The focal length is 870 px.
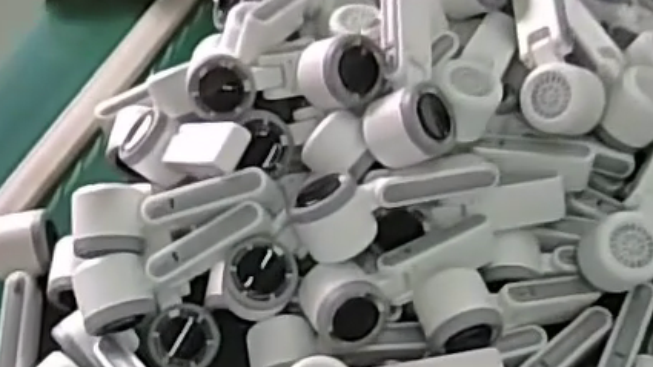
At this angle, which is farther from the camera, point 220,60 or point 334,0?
point 334,0

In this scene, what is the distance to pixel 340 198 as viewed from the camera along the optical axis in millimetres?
687

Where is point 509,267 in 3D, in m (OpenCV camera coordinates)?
(0.155, 0.072, 0.745)

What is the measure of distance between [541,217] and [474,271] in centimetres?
8.3

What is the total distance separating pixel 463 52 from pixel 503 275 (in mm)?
192

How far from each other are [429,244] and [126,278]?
0.814 ft

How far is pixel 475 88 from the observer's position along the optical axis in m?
0.710

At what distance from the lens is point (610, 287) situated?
71.1 cm

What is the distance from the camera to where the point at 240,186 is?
0.687 meters

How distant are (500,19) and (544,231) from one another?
19.8 centimetres

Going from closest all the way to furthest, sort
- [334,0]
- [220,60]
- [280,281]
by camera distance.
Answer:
[280,281], [220,60], [334,0]

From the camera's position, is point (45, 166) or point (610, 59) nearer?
point (610, 59)

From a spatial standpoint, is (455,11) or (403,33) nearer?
(403,33)

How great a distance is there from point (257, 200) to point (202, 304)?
0.389 feet

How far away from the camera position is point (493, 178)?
706mm

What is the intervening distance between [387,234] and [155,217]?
19.1 centimetres

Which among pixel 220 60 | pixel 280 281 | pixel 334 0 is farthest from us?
pixel 334 0

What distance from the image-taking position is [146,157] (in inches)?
30.92

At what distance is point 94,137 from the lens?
89.3 cm

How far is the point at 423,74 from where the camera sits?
70.8 centimetres

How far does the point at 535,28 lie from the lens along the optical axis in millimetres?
755

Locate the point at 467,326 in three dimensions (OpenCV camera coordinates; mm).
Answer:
(108, 109, 669)

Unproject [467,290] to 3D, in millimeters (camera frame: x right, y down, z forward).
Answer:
(111, 84, 688)
